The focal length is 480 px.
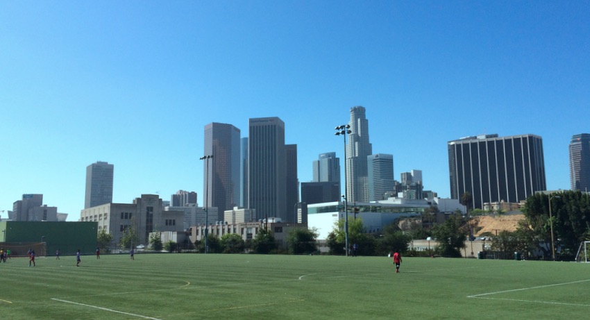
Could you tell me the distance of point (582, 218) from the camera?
7894 cm

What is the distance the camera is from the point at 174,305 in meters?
18.1

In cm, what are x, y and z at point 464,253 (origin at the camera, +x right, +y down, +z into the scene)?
(2464, 1361, 7012)

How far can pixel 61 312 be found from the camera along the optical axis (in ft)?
55.0

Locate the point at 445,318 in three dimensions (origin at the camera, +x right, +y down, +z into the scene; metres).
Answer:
(4.61, 4.84, 14.76)

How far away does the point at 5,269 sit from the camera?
43875 millimetres

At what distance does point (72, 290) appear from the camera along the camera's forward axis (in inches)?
941

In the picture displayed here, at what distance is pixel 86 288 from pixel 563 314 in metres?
21.6

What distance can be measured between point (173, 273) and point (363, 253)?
4859 cm

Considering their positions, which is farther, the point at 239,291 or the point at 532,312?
the point at 239,291

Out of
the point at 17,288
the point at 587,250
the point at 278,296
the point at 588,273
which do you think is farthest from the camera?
the point at 587,250

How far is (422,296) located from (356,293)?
9.44 feet

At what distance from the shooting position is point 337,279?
28.9 m

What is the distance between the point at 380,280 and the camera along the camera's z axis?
2808 cm

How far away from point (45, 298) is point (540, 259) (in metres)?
59.6

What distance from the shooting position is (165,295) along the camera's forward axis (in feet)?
69.6

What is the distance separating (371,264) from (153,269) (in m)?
19.5

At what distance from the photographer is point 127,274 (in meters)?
35.0

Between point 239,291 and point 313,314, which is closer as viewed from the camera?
point 313,314

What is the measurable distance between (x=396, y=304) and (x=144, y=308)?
9201 millimetres

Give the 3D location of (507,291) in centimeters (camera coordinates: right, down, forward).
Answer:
(947, 587, 2150)

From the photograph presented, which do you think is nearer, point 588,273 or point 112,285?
point 112,285

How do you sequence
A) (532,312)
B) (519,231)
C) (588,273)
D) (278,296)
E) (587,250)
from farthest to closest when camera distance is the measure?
(519,231), (587,250), (588,273), (278,296), (532,312)
